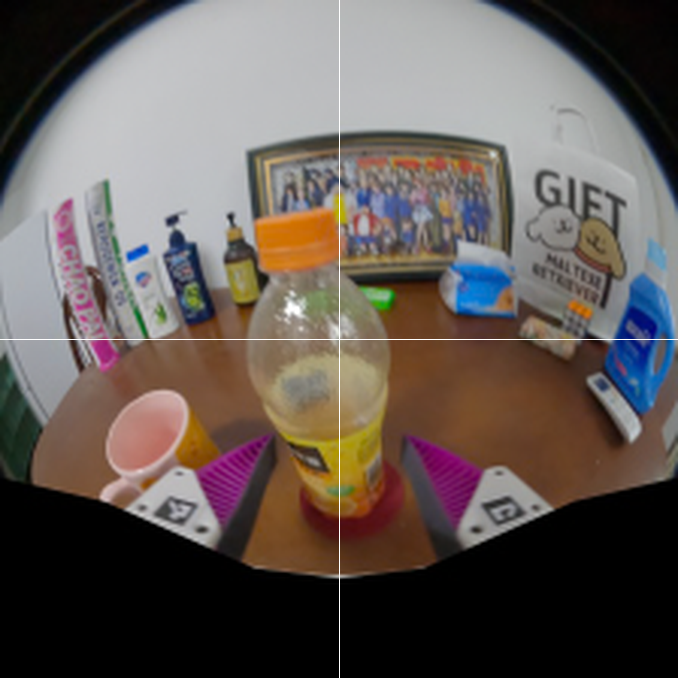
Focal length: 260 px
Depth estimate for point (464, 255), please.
Roughly 404 mm.
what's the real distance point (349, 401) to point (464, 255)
Roughly 402 mm.
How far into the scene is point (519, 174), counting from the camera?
Roughly 352 mm.
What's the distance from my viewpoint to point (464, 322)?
Roughly 419 mm.
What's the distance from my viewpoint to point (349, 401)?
Roughly 104 mm.
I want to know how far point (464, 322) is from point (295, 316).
Roughly 396 mm.
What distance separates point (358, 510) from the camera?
Roughly 170 mm.
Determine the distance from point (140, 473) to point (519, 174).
Roughly 688 mm.
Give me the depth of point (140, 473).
Roughly 120 mm.
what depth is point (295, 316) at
Roughly 96 mm.
